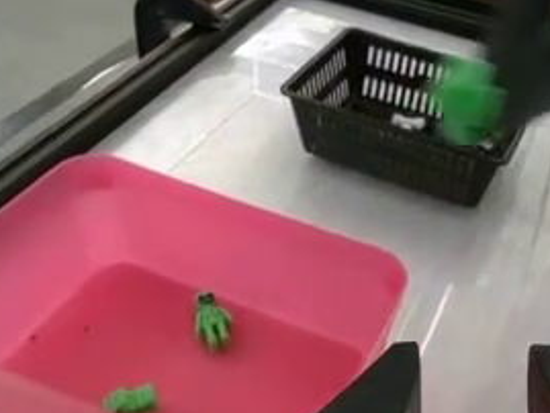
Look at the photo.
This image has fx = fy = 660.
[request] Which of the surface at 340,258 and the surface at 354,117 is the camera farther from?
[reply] surface at 354,117
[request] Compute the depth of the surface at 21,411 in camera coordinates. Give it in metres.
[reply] 0.285
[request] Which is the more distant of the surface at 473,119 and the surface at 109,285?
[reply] surface at 109,285
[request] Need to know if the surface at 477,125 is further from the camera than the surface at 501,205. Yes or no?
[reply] no
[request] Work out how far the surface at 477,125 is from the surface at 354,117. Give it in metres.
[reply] 0.229
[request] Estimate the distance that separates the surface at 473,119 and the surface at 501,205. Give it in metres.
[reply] 0.257
